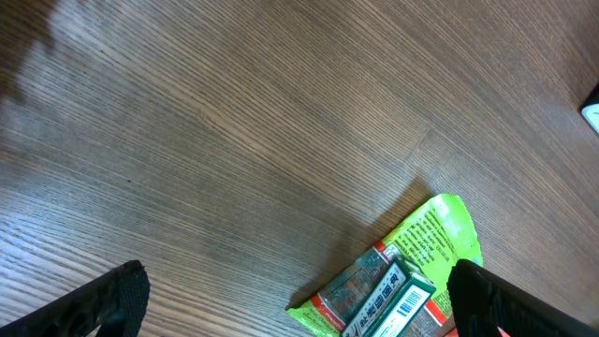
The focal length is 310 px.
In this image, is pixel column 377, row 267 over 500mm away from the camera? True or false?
False.

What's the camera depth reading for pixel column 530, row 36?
265mm.

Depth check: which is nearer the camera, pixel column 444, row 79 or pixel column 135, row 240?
Pixel column 135, row 240.

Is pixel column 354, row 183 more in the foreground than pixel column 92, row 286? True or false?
False.

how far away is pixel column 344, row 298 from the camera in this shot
271mm.

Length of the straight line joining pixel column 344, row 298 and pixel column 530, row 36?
284mm.

